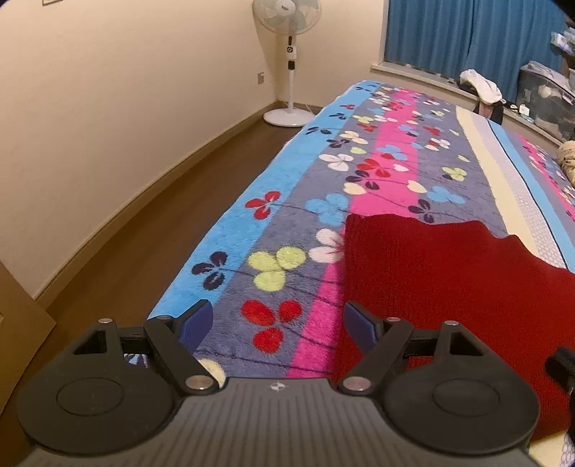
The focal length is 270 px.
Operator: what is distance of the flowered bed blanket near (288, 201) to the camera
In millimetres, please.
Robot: 404 millimetres
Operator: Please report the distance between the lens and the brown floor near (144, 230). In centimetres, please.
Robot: 109.2 centimetres
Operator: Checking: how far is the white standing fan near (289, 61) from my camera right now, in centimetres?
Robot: 161.8 centimetres
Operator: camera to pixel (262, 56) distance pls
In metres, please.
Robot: 1.632 metres
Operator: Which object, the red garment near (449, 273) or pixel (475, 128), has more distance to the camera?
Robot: pixel (475, 128)
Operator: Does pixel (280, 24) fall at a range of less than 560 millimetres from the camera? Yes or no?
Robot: no
